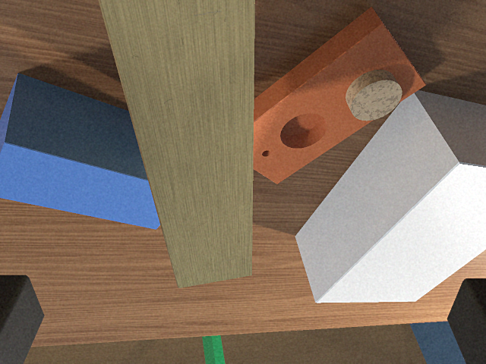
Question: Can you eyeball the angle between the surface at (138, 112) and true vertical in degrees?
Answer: roughly 90°

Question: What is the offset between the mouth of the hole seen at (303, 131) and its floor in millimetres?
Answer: roughly 12 mm

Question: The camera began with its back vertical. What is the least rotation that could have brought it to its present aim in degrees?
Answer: roughly 38°

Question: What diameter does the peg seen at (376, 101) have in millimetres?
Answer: roughly 29 mm

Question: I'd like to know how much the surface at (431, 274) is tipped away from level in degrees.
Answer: roughly 0°

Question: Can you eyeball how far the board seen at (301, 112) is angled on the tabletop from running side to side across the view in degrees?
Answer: roughly 41°

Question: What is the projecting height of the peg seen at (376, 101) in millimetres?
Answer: roughly 9 mm

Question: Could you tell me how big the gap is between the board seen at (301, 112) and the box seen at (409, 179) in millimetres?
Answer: roughly 12 mm

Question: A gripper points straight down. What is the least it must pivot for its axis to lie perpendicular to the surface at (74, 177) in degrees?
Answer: roughly 0°

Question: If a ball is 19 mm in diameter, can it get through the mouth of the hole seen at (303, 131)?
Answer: yes

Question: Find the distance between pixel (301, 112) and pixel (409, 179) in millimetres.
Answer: roughly 81 mm

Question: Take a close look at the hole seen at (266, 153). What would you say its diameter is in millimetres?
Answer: roughly 6 mm

